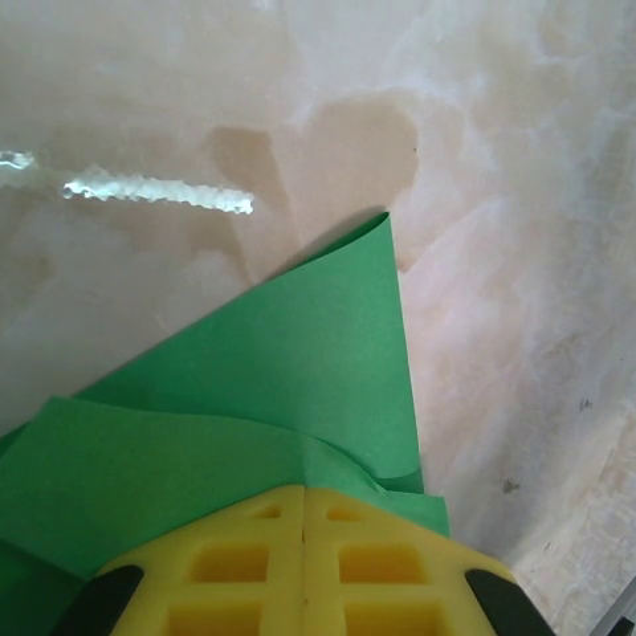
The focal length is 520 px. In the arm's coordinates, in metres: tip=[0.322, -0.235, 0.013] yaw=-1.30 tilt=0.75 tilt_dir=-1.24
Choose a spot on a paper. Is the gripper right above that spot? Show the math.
Paper: pixel (281, 384)
Going straight down, the gripper lands at: (299, 509)
Offset right in the image ≈ -0.005 m
Offset up in the image ≈ 0.029 m
Image right, in the arm's axes = (cos(yaw), sin(yaw)) = (cos(-1.30), sin(-1.30)) = (0.267, -0.964)
Image up, in the arm's axes = (-sin(yaw), cos(yaw)) = (0.964, 0.267)
Move = offset right × image right + offset up × image up = -0.005 × (0.267, -0.964) + 0.029 × (0.964, 0.267) = (0.027, 0.013) m
Target = tip + move = (0.322, -0.235) + (0.027, 0.013) = (0.349, -0.222) m
Length of the move = √(0.027² + 0.013²) = 0.030 m
Lined up (within 0.02 m)? 0.030 ≥ 0.02, so no
